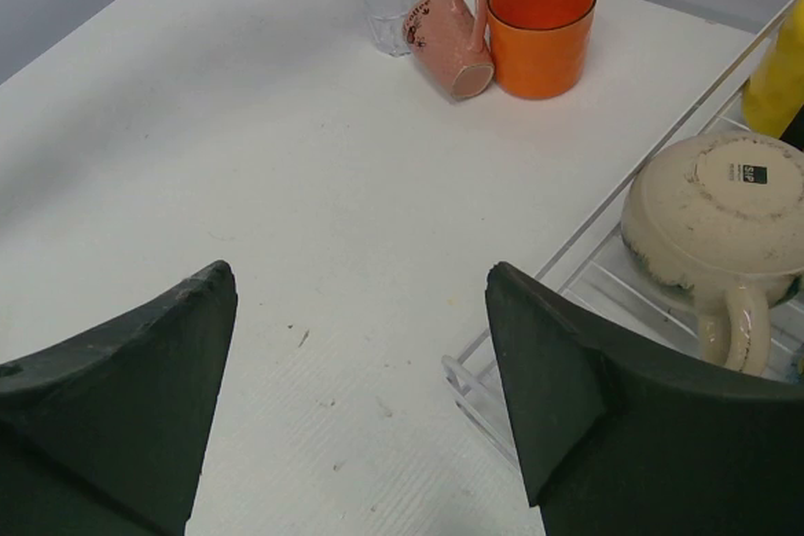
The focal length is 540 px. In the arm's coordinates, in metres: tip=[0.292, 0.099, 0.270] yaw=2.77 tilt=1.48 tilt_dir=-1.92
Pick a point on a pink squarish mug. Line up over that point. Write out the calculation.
Pink squarish mug: at (441, 30)
Going straight down, the gripper lands at: (450, 446)
Gap right in the picture ≈ 0.028 m
Gap up in the picture ≈ 0.338 m
Picture right, in the arm's axes = (cos(yaw), sin(yaw)) = (cos(2.77), sin(2.77)) = (-0.932, 0.363)
Picture up, in the arm's axes = (-sin(yaw), cos(yaw)) = (-0.363, -0.932)
Move = gap right · picture right + gap up · picture up = 0.028 · (-0.932, 0.363) + 0.338 · (-0.363, -0.932) = (-0.149, -0.305) m
Target = tip + move = (0.292, 0.099) + (-0.149, -0.305) = (0.143, -0.206) m
Length of the move = √((-0.149)² + (-0.305)²) = 0.339 m
Lined up already (within 0.02 m)? 0.339 ≥ 0.02, so no
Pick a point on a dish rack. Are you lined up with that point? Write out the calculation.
Dish rack: at (591, 271)
Going straight down, the gripper lands at: (450, 446)
Gap right in the picture ≈ 0.115 m
Gap up in the picture ≈ 0.116 m
Picture right, in the arm's axes = (cos(yaw), sin(yaw)) = (cos(2.77), sin(2.77)) = (-0.932, 0.363)
Picture up, in the arm's axes = (-sin(yaw), cos(yaw)) = (-0.363, -0.932)
Move = gap right · picture right + gap up · picture up = 0.115 · (-0.932, 0.363) + 0.116 · (-0.363, -0.932) = (-0.149, -0.066) m
Target = tip + move = (0.292, 0.099) + (-0.149, -0.066) = (0.143, 0.033) m
Length of the move = √((-0.149)² + (-0.066)²) = 0.163 m
Lined up (within 0.02 m)? 0.163 ≥ 0.02, so no
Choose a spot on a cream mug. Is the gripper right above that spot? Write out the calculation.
Cream mug: at (713, 209)
Going straight down, the gripper lands at: (450, 446)
Gap right in the picture ≈ 0.151 m
Gap up in the picture ≈ 0.079 m
Picture right, in the arm's axes = (cos(yaw), sin(yaw)) = (cos(2.77), sin(2.77)) = (-0.932, 0.363)
Picture up, in the arm's axes = (-sin(yaw), cos(yaw)) = (-0.363, -0.932)
Move = gap right · picture right + gap up · picture up = 0.151 · (-0.932, 0.363) + 0.079 · (-0.363, -0.932) = (-0.169, -0.019) m
Target = tip + move = (0.292, 0.099) + (-0.169, -0.019) = (0.123, 0.080) m
Length of the move = √((-0.169)² + (-0.019)²) = 0.170 m
Lined up (within 0.02 m)? 0.170 ≥ 0.02, so no
